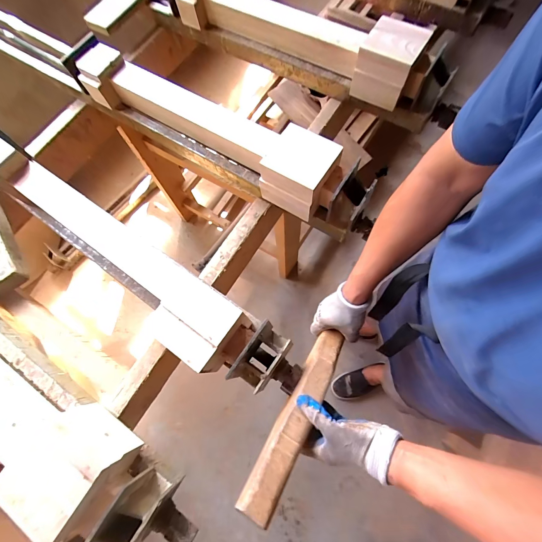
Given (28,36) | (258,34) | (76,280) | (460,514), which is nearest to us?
(460,514)

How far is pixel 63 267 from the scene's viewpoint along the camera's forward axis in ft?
4.660

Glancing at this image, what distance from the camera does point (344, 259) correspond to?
1.369 metres

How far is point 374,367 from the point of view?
1.186m

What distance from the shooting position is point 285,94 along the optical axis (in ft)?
4.332

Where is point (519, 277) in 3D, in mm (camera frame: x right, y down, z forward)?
(206, 6, 235)

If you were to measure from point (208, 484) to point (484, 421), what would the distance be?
3.671ft

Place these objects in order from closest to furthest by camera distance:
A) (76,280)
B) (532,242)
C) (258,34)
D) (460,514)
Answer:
1. (532,242)
2. (460,514)
3. (258,34)
4. (76,280)

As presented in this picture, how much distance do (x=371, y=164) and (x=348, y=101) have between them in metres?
0.795

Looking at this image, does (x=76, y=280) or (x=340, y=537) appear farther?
(x=76, y=280)

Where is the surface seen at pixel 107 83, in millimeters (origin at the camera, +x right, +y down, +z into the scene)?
(-388, -444, 672)

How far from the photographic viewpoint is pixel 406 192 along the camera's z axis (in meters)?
0.400

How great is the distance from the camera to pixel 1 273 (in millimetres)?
604

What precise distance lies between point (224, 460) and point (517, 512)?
1.151 m

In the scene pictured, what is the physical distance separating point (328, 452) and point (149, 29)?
1.224 metres

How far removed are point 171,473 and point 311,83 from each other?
920 mm

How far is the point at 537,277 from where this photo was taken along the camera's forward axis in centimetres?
22.0

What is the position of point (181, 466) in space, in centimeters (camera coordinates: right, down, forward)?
(-36.1, 78.7, 114.1)

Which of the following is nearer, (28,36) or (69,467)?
(69,467)

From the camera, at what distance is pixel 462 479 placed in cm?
32.3

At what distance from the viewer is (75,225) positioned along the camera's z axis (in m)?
0.574

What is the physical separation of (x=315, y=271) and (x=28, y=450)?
1202 millimetres
